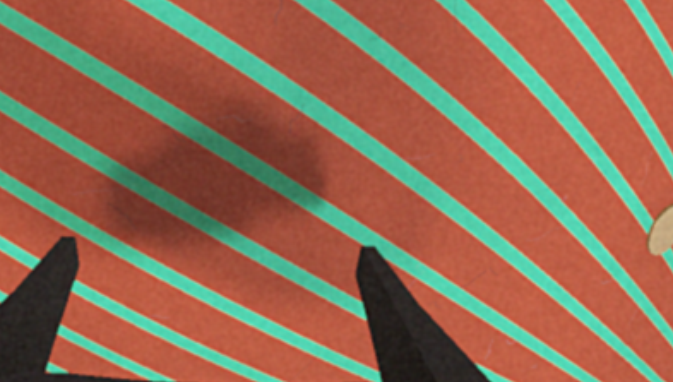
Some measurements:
larger camera distance the surface at (19, 100) or the surface at (670, 197): surface at (670, 197)
farther target (the coin at (665, 228), the surface at (569, 144)): coin at (665, 228)
distance camera to the surface at (216, 43) (millimetres): 127
depth of the surface at (541, 376) (millimetres): 228
the surface at (216, 43) to the coin at (665, 228) straight line (millimetres): 212
the surface at (468, 233) depth (from camera) (millimetres): 174
camera depth of the surface at (569, 175) (millimetres): 172
